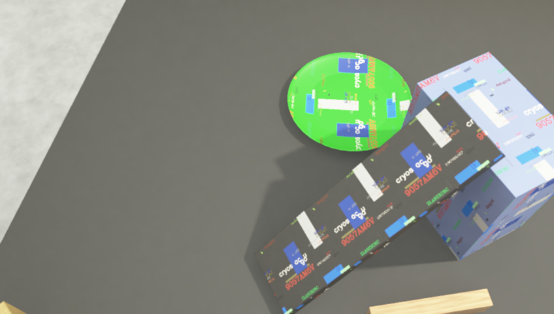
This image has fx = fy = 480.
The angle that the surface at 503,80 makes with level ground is 0°.
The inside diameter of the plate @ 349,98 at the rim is 141 mm.
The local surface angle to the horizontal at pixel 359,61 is 22°.
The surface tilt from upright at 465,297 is 90°.
